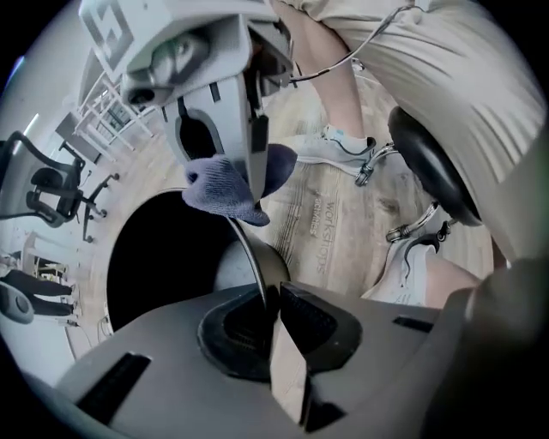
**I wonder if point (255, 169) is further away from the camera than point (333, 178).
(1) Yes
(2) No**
(2) No

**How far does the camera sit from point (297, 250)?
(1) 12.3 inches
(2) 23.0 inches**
(1) 12.3 inches

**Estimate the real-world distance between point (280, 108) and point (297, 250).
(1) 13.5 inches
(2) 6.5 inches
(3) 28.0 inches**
(3) 28.0 inches

